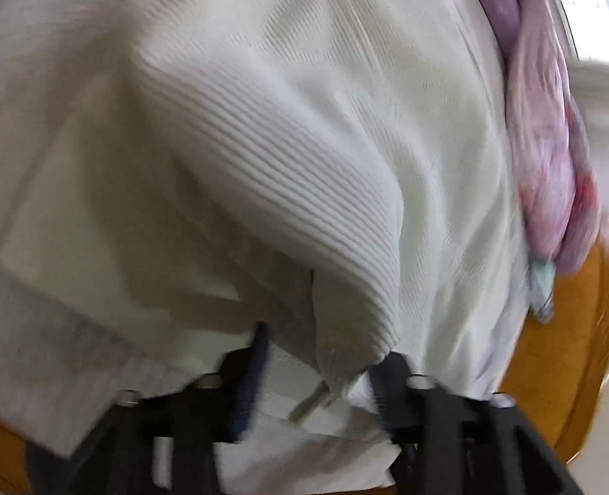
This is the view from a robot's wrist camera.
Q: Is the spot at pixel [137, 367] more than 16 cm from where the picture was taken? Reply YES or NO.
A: NO
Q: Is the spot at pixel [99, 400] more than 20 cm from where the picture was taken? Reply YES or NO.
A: NO
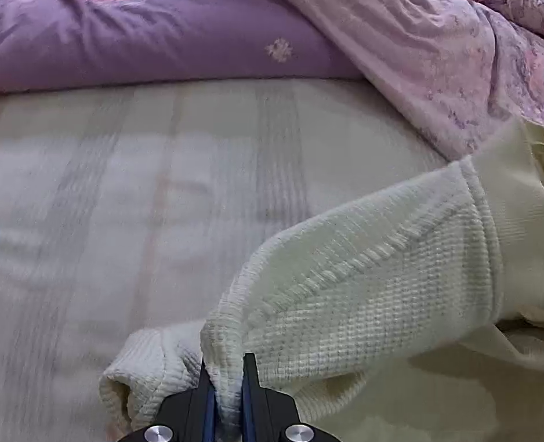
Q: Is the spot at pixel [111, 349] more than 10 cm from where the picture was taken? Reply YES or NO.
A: YES
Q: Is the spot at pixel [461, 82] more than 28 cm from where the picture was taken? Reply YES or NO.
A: YES
